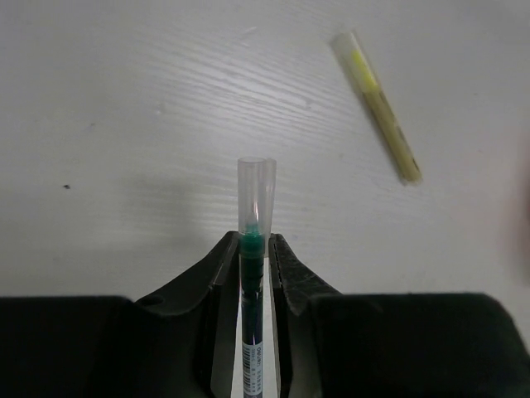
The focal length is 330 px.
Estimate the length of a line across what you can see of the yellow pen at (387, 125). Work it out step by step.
True size ≈ 11.9 cm
Opposite edges: (341, 34), (416, 181)
Size in the image = √((416 − 341)² + (181 − 34)²) = 165 px
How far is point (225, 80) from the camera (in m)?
0.18
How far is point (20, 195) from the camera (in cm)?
14.9
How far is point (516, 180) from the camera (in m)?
0.30
